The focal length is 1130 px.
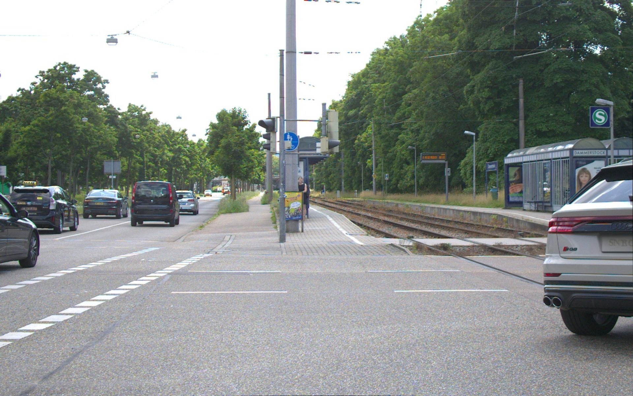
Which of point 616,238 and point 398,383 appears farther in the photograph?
point 616,238

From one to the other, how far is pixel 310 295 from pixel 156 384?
6.50 m

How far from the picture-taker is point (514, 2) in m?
72.5

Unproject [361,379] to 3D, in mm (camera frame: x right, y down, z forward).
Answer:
(345, 1358, 8347)

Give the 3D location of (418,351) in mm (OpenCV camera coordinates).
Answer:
(897, 1349, 9772)

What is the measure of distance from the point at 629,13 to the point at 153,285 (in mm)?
67327

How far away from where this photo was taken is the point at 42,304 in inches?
529

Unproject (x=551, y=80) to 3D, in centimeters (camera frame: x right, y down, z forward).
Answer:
(1553, -738, 7404)

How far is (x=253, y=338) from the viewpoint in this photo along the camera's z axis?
10.6m

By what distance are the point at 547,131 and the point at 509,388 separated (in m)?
67.1

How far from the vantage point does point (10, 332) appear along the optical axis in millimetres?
11012

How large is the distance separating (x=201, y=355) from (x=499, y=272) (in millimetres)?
10338

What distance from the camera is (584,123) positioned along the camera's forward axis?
241ft

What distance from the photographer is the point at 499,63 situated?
3094 inches

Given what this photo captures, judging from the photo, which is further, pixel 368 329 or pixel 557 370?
pixel 368 329

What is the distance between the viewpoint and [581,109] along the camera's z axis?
7382 centimetres

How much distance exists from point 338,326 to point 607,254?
322 centimetres

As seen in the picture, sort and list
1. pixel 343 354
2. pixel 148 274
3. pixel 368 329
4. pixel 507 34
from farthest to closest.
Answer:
pixel 507 34 > pixel 148 274 > pixel 368 329 > pixel 343 354

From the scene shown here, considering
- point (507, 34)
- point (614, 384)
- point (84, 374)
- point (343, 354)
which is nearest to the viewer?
point (614, 384)

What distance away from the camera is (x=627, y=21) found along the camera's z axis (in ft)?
246

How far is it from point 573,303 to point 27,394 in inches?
171

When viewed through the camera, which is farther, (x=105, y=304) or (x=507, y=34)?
(x=507, y=34)

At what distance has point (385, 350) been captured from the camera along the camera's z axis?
32.1 feet
